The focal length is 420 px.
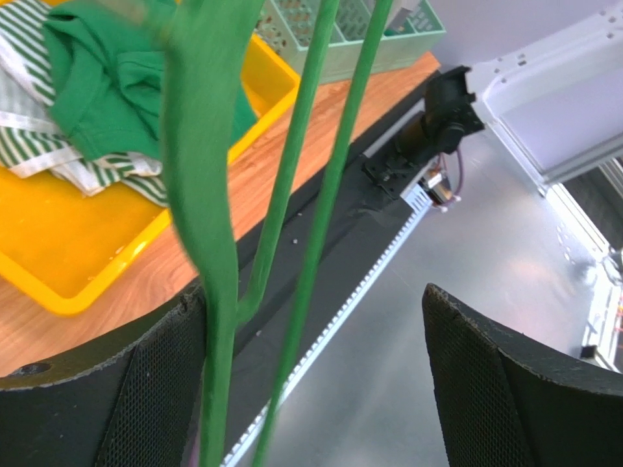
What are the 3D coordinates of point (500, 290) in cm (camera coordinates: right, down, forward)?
(30.4, 9.2, 66.6)

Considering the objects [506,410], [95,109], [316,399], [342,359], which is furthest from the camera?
[342,359]

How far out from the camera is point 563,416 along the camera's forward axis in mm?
61

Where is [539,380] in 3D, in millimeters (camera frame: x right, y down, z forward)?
(38, 25, 69)

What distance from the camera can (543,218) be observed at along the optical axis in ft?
2.645

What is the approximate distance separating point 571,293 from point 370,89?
52.5 cm

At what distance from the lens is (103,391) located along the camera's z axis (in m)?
0.074

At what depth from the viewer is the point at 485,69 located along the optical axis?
1.702 ft

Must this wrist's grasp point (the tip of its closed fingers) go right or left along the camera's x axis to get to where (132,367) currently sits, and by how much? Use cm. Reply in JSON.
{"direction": "left", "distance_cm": 3.8}

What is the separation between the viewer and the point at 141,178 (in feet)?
1.394

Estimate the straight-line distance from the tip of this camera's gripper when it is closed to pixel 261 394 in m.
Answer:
0.311

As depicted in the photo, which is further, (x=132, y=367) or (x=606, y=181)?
(x=606, y=181)

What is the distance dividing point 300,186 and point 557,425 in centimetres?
49.2

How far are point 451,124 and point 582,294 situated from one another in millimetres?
487

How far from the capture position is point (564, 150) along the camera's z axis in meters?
0.807

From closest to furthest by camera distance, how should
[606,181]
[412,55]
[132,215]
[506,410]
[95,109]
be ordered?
[506,410], [95,109], [132,215], [412,55], [606,181]

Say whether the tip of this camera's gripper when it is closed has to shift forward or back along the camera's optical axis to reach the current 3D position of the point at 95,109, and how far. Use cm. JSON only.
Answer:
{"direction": "forward", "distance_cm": 20.6}

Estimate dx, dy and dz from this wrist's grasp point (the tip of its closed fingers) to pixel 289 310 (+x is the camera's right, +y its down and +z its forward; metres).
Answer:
(-0.027, 0.065, 0.321)

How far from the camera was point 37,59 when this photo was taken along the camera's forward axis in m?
0.366

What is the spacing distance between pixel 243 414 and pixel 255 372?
41 millimetres

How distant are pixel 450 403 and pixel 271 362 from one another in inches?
13.57

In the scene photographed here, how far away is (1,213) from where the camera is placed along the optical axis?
36.8 centimetres

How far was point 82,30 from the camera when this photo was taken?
356mm

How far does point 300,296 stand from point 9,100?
12.70 inches

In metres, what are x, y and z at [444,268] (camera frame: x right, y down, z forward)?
(0.198, 0.053, 0.620)

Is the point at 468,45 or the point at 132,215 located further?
the point at 468,45

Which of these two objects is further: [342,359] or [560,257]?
[560,257]
